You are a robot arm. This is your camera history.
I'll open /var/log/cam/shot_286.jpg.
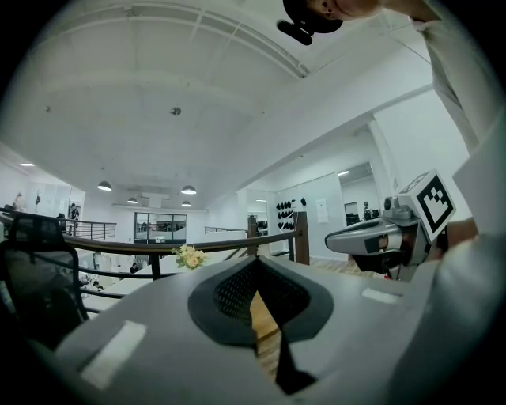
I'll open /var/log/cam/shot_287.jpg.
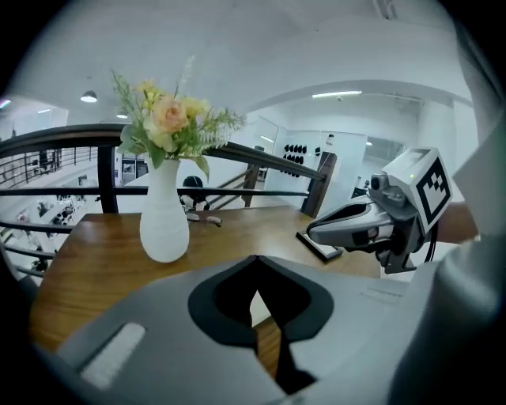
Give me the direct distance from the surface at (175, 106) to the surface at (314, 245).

1.6 ft

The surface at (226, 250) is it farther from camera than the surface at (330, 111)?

no

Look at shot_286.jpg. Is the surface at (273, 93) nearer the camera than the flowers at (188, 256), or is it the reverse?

the flowers at (188, 256)

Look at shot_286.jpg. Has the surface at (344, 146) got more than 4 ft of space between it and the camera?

yes

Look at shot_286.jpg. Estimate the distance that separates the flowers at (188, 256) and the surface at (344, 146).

12.7 ft

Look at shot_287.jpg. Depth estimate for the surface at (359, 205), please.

0.4 ft

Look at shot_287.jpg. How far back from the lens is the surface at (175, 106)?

0.3 ft

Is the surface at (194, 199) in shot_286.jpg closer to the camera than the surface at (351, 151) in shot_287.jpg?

no

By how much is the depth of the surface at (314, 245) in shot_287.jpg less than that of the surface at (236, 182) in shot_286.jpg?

9.2 ft

